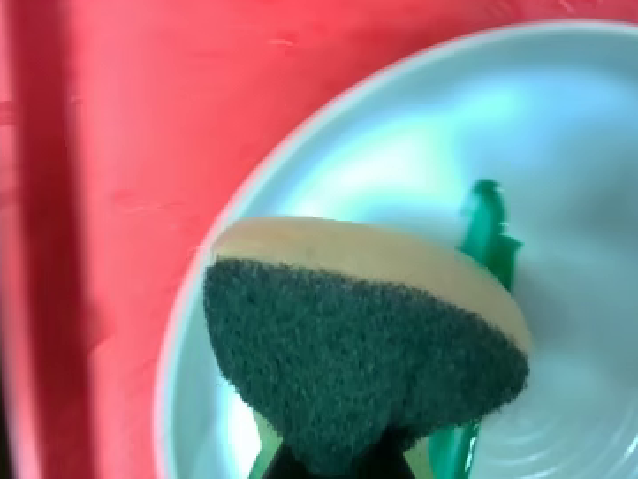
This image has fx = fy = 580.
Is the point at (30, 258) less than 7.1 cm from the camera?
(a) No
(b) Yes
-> a
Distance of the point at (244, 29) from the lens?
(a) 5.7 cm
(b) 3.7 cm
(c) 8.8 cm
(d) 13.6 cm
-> d
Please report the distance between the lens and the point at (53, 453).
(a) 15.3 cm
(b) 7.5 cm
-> a
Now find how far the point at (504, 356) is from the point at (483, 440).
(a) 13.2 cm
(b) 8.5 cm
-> b
